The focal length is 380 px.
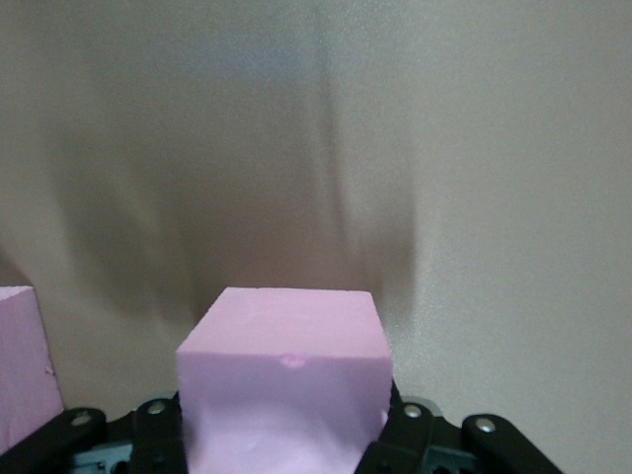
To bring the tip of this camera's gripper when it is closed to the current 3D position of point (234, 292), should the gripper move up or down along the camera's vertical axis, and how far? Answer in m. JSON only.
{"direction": "up", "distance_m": 0.041}

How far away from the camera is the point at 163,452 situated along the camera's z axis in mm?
87

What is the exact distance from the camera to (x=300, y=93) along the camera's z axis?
146mm

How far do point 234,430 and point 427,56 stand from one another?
0.145m

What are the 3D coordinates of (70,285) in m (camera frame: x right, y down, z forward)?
(-0.107, 0.019, 0.163)

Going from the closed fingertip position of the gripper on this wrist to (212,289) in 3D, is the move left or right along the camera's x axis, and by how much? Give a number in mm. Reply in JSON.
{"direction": "left", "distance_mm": 35}

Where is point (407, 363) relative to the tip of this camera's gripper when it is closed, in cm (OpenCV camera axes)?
(5.0, -0.7, 0.7)

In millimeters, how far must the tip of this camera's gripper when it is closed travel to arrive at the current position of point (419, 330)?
59

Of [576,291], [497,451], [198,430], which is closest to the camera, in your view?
[497,451]

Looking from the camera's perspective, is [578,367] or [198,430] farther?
[578,367]

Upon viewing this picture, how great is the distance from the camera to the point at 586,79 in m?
0.145

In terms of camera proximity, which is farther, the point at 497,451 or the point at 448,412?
the point at 448,412

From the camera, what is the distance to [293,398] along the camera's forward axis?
11.3 cm

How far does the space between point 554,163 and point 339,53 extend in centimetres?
9.5

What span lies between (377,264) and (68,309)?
136mm

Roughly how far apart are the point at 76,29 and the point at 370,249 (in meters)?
0.140

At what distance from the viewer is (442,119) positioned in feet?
0.485

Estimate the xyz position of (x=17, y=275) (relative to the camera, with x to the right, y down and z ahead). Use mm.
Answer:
(-129, 14, 162)

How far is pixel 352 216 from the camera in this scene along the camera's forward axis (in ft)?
0.513

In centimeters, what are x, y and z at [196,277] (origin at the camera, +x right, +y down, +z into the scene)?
(-5.2, 1.6, 16.3)

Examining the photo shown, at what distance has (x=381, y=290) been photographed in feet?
0.537

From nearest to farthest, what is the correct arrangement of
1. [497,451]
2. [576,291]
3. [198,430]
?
[497,451]
[198,430]
[576,291]

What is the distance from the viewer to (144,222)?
15.7 cm

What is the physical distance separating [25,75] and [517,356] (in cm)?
23.3

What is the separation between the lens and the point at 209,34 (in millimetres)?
141

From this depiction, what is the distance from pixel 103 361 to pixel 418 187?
6.23 inches

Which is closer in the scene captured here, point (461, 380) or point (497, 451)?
point (497, 451)
